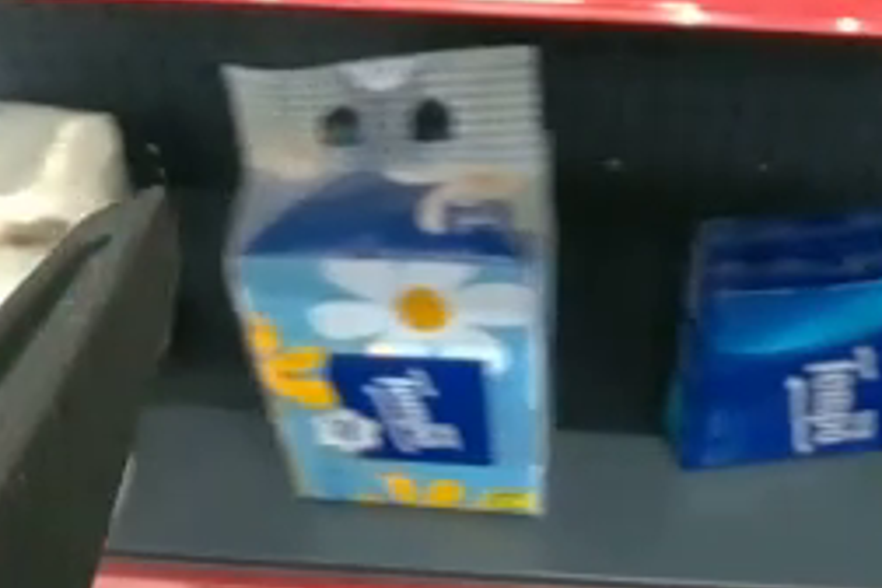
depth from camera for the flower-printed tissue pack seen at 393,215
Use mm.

504 mm

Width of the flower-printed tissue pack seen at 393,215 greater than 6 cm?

yes

